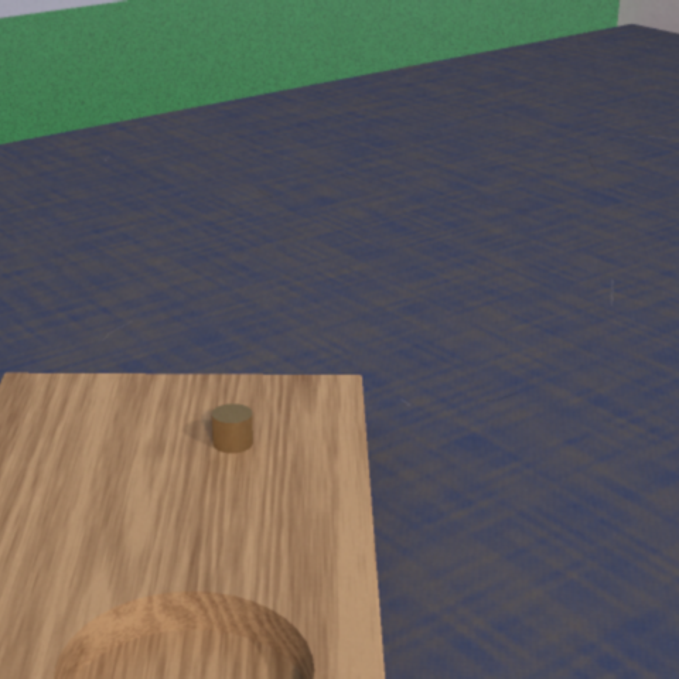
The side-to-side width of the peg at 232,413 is 1.0 centimeters.
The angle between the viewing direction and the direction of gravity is 65°.
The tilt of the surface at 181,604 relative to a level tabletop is 90°.
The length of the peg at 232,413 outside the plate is 0.9 centimeters.
